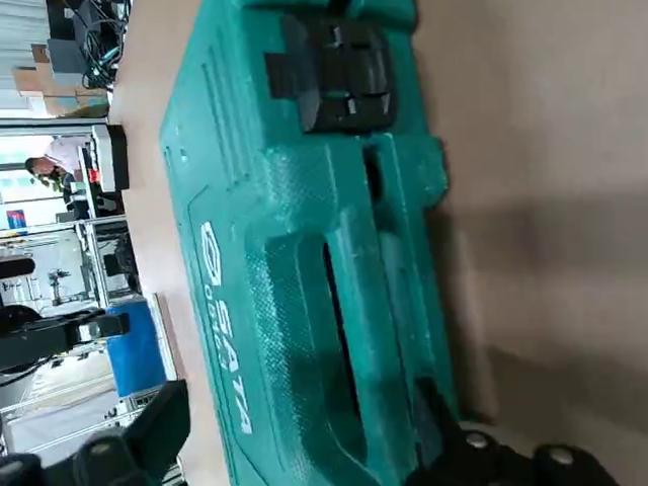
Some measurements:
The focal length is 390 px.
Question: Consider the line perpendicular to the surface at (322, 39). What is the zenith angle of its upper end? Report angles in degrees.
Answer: about 88 degrees

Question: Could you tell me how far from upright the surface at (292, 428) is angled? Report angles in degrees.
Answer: about 68 degrees

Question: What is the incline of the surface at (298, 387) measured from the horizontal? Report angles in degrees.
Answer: about 51 degrees

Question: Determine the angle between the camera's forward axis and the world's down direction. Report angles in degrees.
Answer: about 58 degrees

